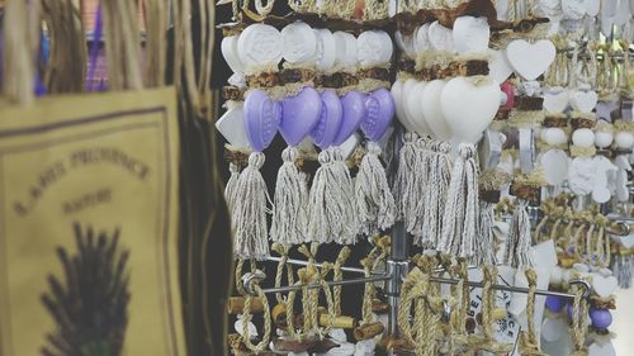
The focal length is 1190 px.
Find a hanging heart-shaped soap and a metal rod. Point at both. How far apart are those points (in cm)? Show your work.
Hanging heart-shaped soap: pixel (469, 105), depth ≈ 125.9 cm
Metal rod: pixel (520, 288), depth ≈ 131.6 cm
Gap across the image ≈ 20.8 cm
Depth gap = 131.6 - 125.9 = 5.7 cm
Distance = sqrt(gap across the image^2 + depth gap^2) = sqrt(20.8^2 + 5.7^2) = 21.6 cm
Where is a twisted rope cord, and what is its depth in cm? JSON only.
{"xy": [530, 319], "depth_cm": 127.5}
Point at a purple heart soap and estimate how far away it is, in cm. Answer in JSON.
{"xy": [261, 119], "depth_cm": 124.4}
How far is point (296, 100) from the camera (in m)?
1.27
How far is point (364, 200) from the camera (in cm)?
134.7
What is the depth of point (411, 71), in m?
1.36
